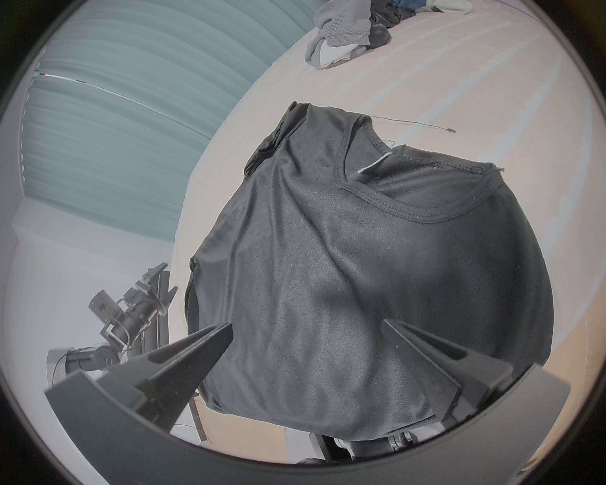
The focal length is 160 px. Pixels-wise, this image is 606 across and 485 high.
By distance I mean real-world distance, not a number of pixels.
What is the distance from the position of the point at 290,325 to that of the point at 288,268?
0.200 ft

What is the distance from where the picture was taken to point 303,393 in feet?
0.422

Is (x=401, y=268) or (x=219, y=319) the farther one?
(x=219, y=319)

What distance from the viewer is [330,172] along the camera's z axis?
0.564 feet

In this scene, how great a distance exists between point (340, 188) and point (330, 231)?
1.76 inches

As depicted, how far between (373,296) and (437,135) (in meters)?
0.156

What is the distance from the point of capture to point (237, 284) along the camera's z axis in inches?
9.24

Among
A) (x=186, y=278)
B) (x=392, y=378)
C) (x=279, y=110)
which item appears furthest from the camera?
(x=186, y=278)

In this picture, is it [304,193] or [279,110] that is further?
[279,110]

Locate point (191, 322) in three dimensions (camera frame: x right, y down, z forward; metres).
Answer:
(-0.278, 0.199, 0.333)

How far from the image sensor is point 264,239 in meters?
0.216

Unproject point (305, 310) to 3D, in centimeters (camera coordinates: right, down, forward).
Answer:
(0.3, 6.6, 15.2)

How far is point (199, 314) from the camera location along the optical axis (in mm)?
322

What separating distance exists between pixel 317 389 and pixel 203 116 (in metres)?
1.691

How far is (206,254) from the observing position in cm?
35.1

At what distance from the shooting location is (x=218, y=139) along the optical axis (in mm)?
767

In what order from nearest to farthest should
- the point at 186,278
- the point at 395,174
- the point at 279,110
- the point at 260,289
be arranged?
the point at 395,174 < the point at 260,289 < the point at 279,110 < the point at 186,278

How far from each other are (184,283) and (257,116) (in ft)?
1.977

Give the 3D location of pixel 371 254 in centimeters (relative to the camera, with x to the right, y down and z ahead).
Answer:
(5.6, 1.0, 12.5)

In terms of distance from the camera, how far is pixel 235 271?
0.245m

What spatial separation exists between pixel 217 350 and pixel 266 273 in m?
0.130

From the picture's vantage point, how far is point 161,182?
1.297 meters

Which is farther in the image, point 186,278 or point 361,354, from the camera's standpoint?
point 186,278
